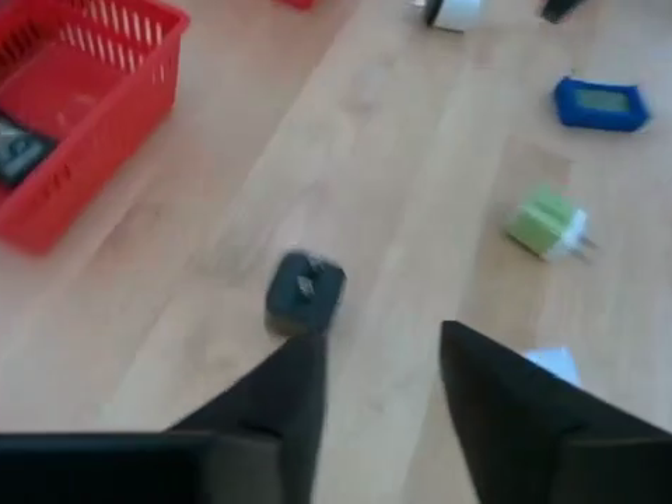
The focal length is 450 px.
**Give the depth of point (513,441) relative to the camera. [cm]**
Approximately 6.9 centimetres.

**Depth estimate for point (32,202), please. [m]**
Point (32,202) sits about 0.195 metres away.

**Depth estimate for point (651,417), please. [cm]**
23.8 centimetres or so.

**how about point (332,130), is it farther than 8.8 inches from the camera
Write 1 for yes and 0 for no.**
1

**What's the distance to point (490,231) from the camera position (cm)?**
Point (490,231) sits about 27.5 centimetres away.

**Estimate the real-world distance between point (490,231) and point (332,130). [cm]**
Roughly 11.7 centimetres in a straight line.

